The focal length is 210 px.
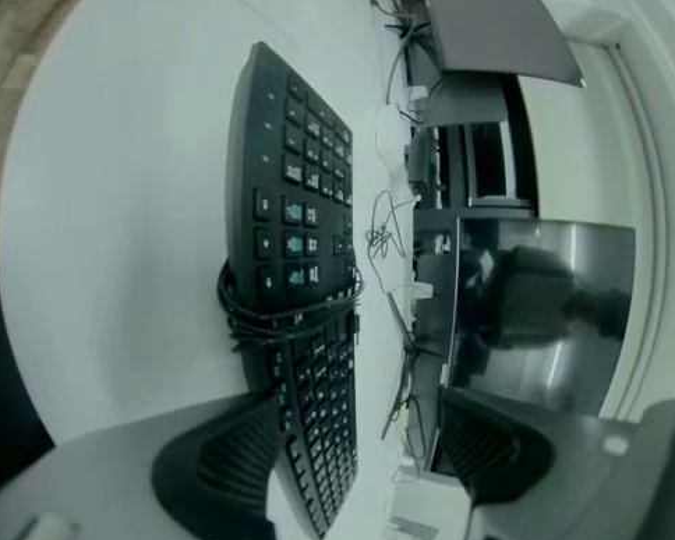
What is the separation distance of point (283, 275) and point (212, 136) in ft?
0.313

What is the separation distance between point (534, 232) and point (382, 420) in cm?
49.8

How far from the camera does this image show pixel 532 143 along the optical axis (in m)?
0.563

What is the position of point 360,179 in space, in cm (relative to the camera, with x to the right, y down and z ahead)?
(2.9, -12.2, 27.0)

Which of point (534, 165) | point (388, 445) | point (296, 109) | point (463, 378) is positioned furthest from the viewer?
point (534, 165)

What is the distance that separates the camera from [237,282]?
0.351 ft

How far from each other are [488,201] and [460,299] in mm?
605

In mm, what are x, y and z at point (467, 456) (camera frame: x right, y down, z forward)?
(48, 70, 52)

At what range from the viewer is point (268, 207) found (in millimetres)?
116

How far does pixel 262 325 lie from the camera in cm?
11.5

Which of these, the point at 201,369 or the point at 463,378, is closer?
the point at 201,369

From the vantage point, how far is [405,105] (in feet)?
1.533

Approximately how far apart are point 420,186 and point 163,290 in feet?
1.210

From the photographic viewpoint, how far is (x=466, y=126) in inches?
28.53

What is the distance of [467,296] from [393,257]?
0.164 m

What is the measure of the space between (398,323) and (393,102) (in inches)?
19.30

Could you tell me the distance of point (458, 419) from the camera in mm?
60

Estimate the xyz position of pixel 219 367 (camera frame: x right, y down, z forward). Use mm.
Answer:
(-73, 58, 113)

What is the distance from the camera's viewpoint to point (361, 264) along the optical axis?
0.914 ft

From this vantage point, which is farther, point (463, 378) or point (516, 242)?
point (463, 378)

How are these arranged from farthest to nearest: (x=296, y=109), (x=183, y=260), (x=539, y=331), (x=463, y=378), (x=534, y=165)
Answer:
(x=534, y=165)
(x=463, y=378)
(x=539, y=331)
(x=296, y=109)
(x=183, y=260)

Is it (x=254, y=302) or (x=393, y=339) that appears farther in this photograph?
(x=393, y=339)

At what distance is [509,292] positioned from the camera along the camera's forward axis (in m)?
0.312
